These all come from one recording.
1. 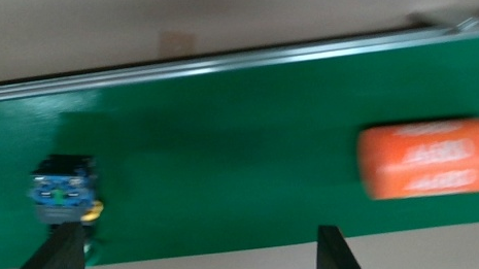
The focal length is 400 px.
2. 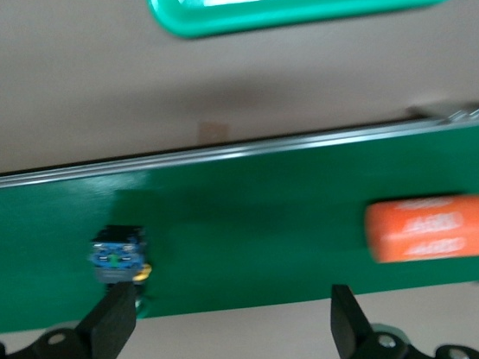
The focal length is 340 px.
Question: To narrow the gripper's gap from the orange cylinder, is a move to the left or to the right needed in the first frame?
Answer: right

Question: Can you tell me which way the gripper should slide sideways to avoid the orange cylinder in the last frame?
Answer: left

